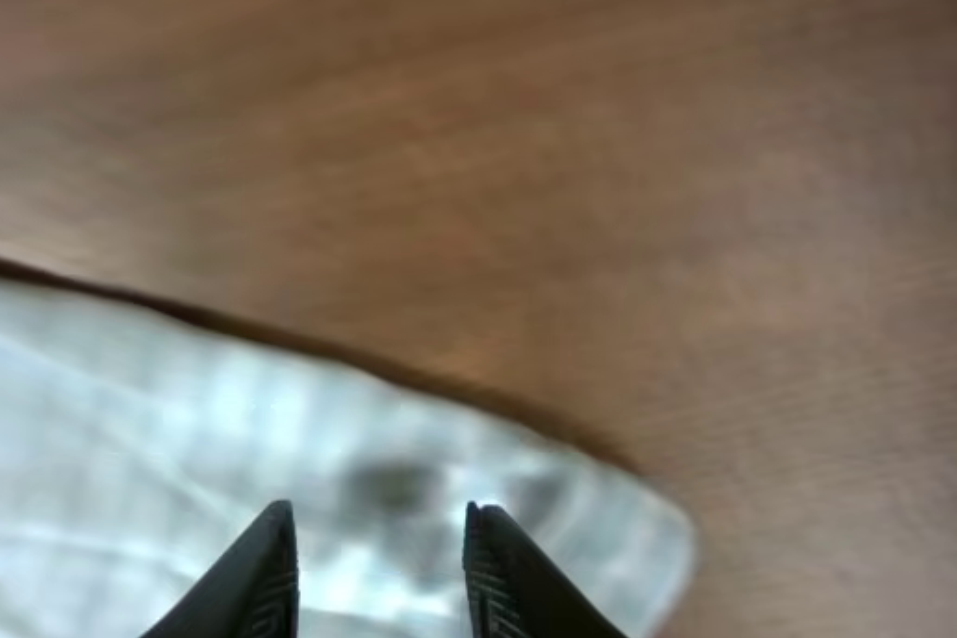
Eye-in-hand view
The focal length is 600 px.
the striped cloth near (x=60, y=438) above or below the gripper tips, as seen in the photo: above
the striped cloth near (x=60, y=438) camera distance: 11 centimetres
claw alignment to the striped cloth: left 6 centimetres / up 0 centimetres
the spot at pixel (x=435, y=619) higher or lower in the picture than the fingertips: lower
